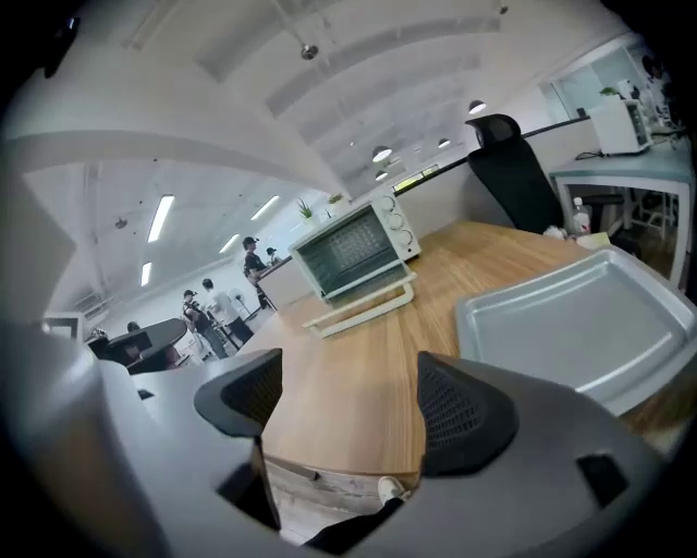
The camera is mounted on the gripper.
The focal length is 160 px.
Seen from the camera, point (298, 262) lies at a depth of 59.7 centimetres.
Ranking point (258, 266) and point (390, 331) by depth, the farther comes out as point (258, 266).
The segment joining point (298, 262) and point (337, 232) has a length of 27.9 centimetres.
In camera coordinates, point (228, 177) has a depth of 315.9 centimetres.
